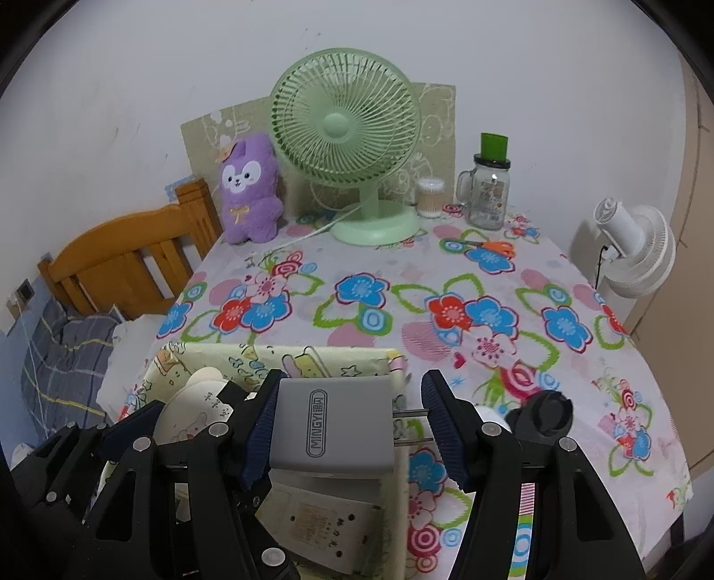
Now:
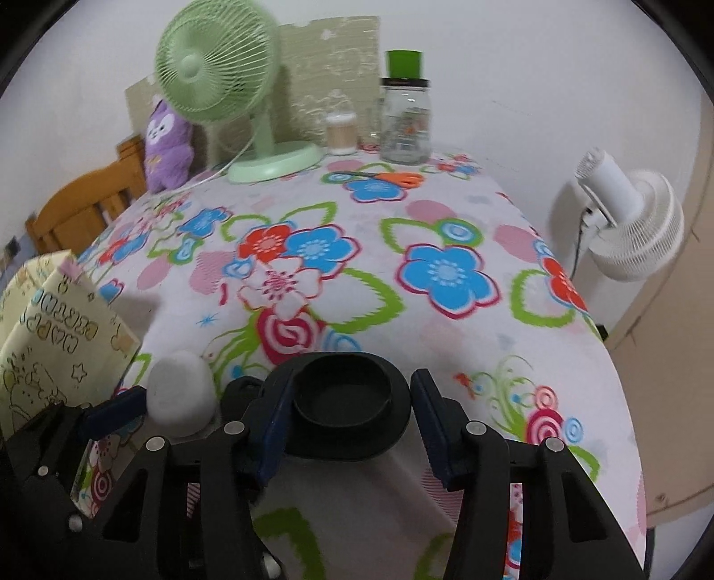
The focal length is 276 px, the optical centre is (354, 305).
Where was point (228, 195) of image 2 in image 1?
[362, 260]
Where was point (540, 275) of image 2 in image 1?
[603, 318]
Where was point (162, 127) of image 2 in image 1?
[246, 175]
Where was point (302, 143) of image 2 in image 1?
[397, 205]
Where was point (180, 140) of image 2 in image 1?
[269, 190]
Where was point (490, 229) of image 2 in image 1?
[570, 289]
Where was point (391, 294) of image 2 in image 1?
[550, 344]
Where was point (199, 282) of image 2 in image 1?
[419, 351]
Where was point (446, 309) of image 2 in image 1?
[575, 349]
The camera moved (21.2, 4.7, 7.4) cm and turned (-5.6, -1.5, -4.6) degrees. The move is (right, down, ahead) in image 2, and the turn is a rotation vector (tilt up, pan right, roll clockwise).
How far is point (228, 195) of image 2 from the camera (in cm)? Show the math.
Match in image 1: (362, 260)
Lens distortion: too large to triangulate
Depth by eye ~ 34.7 cm
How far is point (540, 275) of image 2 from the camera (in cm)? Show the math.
Match in image 1: (603, 318)
Lens distortion: too large to triangulate
Depth by eye ~ 19.8 cm
